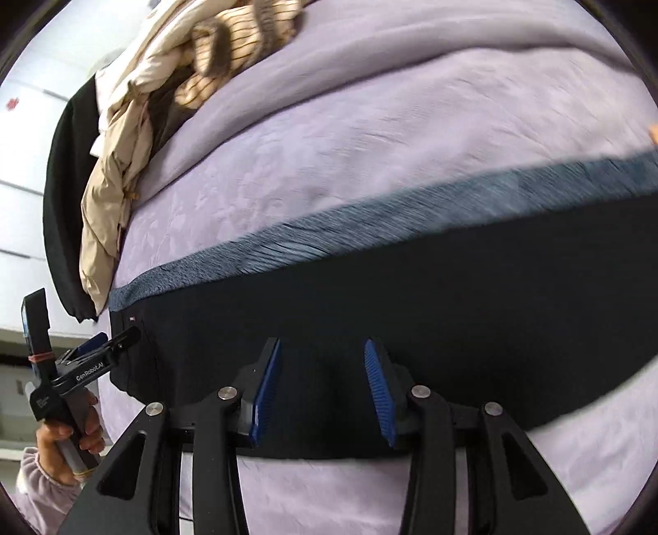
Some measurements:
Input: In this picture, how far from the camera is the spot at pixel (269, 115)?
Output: Approximately 242 mm
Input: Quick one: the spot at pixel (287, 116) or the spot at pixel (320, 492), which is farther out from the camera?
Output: The spot at pixel (287, 116)
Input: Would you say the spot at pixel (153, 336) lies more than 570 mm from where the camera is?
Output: No
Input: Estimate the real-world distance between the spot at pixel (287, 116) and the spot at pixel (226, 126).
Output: Approximately 89 mm
